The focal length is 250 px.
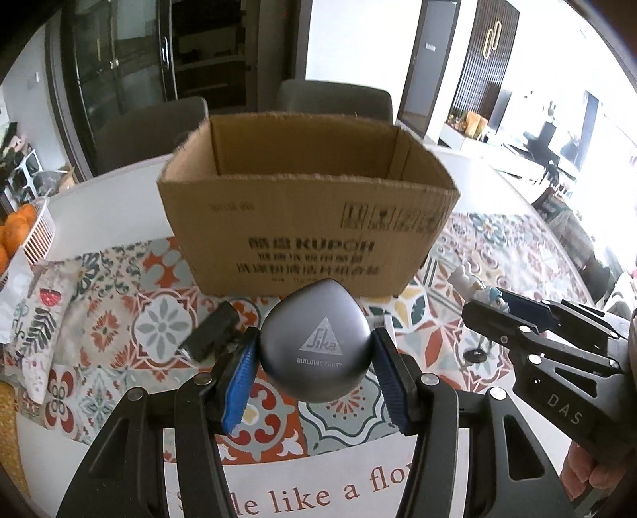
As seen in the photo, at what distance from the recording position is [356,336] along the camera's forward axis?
105 millimetres

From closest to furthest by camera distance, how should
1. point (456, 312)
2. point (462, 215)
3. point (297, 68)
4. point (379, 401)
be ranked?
point (379, 401)
point (456, 312)
point (462, 215)
point (297, 68)

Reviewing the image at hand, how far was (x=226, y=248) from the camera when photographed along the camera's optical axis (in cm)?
19.8

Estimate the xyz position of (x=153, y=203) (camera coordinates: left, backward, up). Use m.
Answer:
(0.291, -0.358, 0.122)

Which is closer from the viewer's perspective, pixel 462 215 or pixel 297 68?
pixel 462 215

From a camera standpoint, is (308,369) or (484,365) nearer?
(308,369)

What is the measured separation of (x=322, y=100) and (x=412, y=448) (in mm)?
814

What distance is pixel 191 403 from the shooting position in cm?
6.1

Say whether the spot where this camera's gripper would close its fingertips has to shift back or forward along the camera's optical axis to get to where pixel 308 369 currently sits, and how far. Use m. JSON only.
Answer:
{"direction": "back", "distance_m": 0.033}

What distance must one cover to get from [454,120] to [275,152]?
2.672 metres

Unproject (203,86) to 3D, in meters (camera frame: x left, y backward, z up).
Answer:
(1.387, -2.138, 2.275)

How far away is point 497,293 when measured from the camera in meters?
0.129

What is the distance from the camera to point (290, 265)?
221mm

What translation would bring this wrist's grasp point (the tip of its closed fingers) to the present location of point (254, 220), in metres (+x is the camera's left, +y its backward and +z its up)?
(0.045, -0.045, 0.072)

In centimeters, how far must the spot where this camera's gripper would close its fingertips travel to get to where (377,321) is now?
14.0

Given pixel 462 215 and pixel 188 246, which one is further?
pixel 462 215

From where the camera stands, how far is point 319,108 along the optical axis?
2.030 feet

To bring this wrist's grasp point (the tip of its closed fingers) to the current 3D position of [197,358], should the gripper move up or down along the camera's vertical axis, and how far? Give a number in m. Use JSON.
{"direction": "down", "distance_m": 0.048}

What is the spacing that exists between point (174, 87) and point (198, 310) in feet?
4.648

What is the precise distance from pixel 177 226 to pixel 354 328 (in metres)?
0.157

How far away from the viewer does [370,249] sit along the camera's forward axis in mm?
207

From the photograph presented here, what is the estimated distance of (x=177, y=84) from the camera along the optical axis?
78.41 inches

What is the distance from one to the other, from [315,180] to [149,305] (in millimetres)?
245

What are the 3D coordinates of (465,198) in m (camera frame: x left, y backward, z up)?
(-0.329, -0.448, 0.159)

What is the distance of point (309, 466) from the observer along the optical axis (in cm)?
17.0

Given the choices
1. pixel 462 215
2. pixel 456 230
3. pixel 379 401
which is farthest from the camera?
pixel 462 215

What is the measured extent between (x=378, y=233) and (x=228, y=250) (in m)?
0.126
